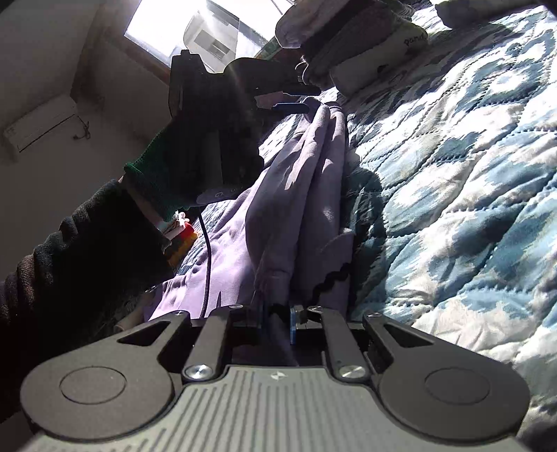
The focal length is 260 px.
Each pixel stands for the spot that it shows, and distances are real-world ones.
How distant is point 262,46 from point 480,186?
1922 mm

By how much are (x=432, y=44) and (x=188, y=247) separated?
0.732 metres

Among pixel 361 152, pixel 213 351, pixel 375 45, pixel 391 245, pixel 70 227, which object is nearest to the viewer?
pixel 213 351

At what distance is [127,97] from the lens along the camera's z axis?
198.1 centimetres

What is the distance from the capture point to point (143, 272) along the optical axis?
0.199 metres

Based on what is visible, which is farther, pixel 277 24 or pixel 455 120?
pixel 277 24

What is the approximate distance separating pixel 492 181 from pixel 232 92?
0.804 feet

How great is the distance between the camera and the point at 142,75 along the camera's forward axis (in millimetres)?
1814

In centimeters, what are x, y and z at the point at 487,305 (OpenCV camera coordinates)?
(7.7, 2.8, 7.0)

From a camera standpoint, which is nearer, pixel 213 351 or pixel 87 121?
pixel 213 351

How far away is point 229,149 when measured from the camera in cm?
23.5

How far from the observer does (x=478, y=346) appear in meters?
0.063

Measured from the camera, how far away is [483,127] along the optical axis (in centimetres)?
11.4

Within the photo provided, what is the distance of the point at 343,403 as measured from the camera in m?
0.044

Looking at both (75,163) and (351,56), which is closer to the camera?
(351,56)

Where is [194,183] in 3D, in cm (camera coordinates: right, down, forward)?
(-7.4, -3.8, 22.0)

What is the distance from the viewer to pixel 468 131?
0.407 ft

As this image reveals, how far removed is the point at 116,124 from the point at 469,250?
2.903 meters

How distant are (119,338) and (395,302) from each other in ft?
0.368

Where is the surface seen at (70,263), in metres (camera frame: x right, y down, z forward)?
(-0.169, 0.029, 0.161)

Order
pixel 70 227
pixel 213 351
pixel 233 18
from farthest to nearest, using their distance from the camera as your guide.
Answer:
pixel 233 18
pixel 70 227
pixel 213 351

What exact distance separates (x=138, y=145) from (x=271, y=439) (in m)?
2.767

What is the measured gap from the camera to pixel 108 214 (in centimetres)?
18.6
